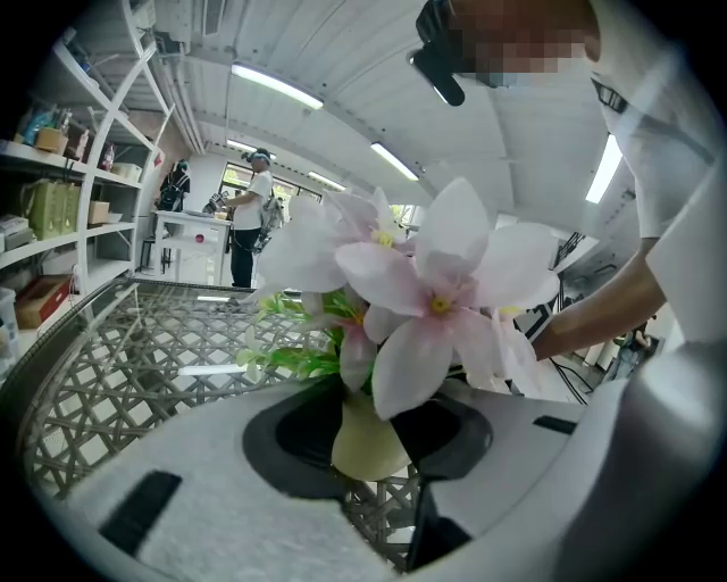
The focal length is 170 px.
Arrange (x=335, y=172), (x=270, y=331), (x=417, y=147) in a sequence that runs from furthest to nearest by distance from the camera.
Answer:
(x=335, y=172) → (x=417, y=147) → (x=270, y=331)

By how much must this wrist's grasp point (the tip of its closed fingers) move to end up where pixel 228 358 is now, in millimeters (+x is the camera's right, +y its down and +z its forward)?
(-185, 39, 72)

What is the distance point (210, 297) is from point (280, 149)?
4736 millimetres

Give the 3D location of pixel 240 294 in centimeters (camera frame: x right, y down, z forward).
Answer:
(-28.3, 1.4, 34.3)

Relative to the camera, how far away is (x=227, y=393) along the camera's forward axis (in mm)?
137

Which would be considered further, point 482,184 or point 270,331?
point 482,184

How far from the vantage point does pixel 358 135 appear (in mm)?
2298

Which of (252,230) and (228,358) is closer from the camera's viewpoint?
(228,358)

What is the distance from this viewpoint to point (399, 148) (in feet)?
8.65

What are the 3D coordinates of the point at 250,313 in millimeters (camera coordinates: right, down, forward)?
(-226, 49, 304)

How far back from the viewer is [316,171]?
14.047 feet

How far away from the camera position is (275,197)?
57.39 inches

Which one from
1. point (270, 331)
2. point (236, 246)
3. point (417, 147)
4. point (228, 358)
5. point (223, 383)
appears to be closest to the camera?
point (223, 383)

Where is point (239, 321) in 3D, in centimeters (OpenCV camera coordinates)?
(-22.4, 5.8, 26.5)

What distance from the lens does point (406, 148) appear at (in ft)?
8.41

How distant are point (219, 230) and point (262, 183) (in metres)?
0.57

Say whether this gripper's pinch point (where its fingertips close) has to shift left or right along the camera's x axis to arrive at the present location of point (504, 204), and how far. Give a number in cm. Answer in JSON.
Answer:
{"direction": "right", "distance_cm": 303.8}

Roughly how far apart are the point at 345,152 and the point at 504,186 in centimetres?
337.7

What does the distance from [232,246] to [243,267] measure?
23.5 cm

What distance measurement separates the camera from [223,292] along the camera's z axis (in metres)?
0.32

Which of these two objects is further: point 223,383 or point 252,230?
point 252,230

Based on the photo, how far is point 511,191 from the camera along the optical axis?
7.619ft

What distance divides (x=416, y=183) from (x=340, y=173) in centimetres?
208.7

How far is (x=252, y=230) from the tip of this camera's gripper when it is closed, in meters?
1.76

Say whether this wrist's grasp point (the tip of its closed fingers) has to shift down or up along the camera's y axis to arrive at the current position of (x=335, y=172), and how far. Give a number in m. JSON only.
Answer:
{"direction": "up", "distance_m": 3.247}

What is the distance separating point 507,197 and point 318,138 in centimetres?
407.1

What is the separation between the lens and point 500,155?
68.35 inches
